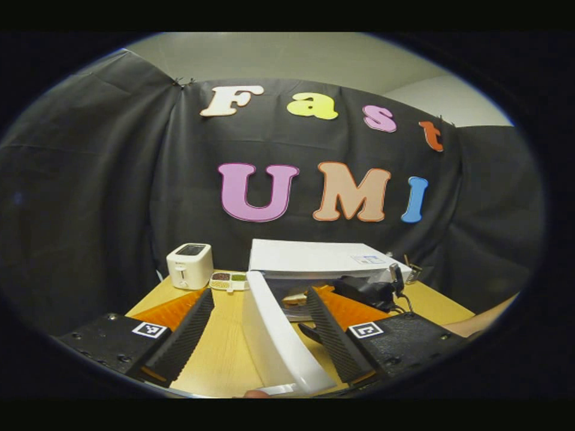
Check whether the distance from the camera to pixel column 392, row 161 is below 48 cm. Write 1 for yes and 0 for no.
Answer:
0
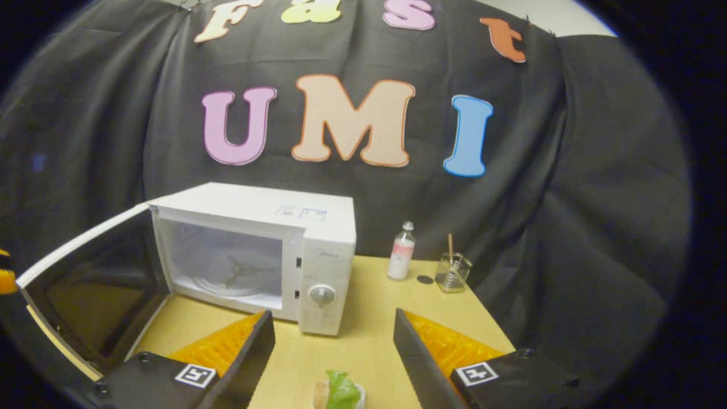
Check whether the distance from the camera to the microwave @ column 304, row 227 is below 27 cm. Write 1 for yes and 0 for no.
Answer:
0
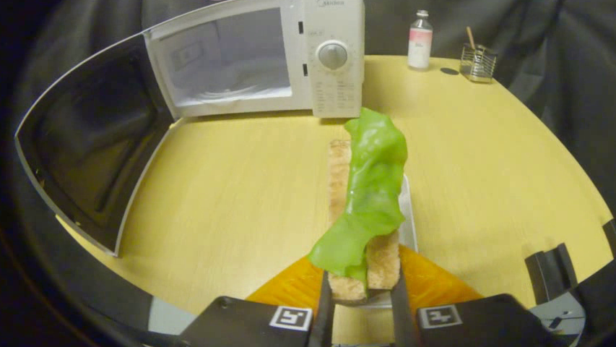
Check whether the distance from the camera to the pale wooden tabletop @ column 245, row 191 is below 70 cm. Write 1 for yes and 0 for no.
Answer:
1
